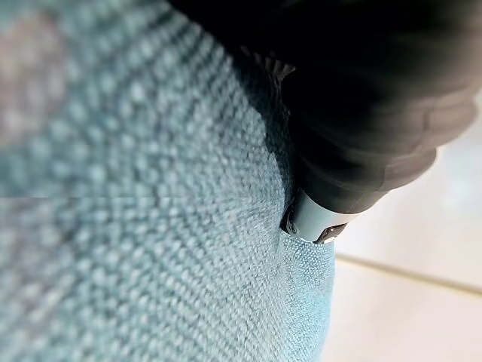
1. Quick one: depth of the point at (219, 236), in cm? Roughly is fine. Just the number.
7
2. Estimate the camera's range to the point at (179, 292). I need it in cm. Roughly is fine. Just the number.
6
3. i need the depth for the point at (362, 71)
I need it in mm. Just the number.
47
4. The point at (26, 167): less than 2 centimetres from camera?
Nope.
